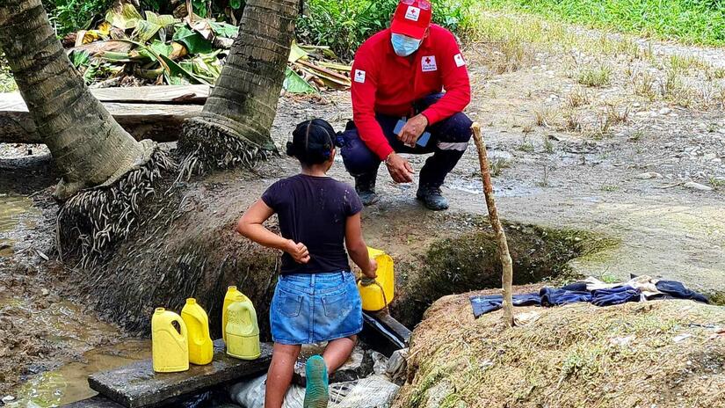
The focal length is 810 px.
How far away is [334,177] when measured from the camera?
6184 mm

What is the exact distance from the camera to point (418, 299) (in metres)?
4.69

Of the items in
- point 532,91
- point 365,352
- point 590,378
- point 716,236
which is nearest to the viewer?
point 590,378

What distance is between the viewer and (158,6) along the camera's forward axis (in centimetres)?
1176

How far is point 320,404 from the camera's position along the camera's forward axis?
3141mm

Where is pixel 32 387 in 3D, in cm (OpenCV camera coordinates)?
(-179, 99, 439)

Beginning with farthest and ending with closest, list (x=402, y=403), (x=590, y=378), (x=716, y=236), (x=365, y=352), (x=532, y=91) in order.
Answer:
(x=532, y=91) → (x=716, y=236) → (x=365, y=352) → (x=402, y=403) → (x=590, y=378)

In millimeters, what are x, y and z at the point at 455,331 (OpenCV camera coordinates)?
(417, 569, 3627)

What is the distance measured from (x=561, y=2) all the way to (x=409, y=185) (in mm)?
11043

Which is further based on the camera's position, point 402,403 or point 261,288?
point 261,288

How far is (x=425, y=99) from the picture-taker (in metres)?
5.09

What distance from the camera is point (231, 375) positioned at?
3.90 m

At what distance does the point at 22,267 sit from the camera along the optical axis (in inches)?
227

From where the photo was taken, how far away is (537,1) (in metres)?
16.2

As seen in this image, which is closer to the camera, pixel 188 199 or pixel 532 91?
pixel 188 199

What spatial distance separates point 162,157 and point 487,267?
2537 millimetres

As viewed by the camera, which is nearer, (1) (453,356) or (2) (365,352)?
(1) (453,356)

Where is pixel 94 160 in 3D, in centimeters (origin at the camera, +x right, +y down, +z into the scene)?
(-187, -30, 566)

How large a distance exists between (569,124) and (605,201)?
8.61ft

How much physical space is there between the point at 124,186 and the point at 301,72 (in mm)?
5275

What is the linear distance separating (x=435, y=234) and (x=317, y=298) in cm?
152

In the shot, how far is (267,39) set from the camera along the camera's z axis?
19.1 ft

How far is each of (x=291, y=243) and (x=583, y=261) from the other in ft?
6.34
